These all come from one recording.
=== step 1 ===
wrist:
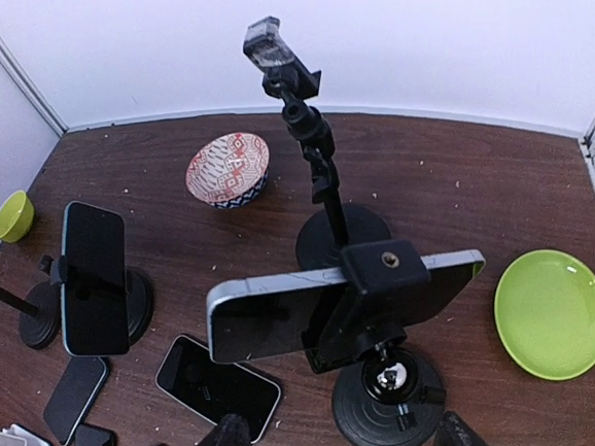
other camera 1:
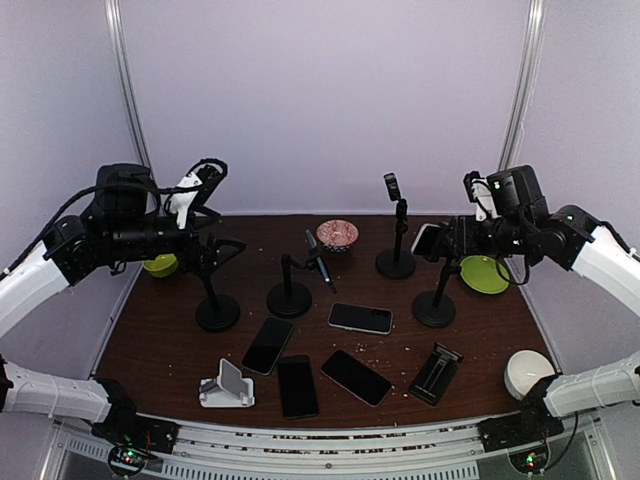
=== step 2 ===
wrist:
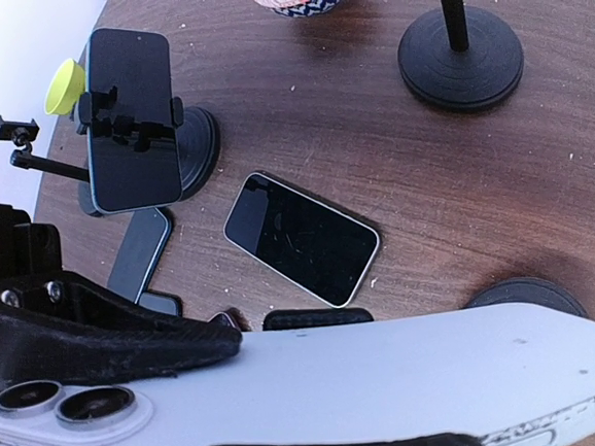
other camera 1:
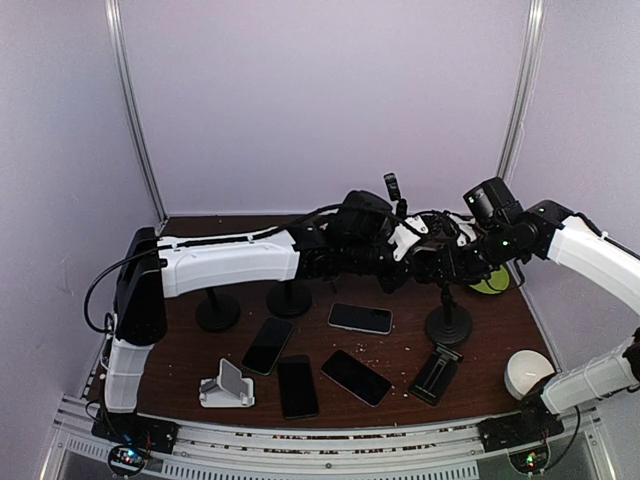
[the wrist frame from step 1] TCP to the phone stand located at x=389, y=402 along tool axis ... 39 mm.
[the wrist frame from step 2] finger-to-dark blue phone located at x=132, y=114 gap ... 246 mm.
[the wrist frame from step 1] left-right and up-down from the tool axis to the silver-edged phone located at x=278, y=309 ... 25 mm left, then 7 mm up.
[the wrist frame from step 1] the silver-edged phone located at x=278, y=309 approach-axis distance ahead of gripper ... 54 mm.
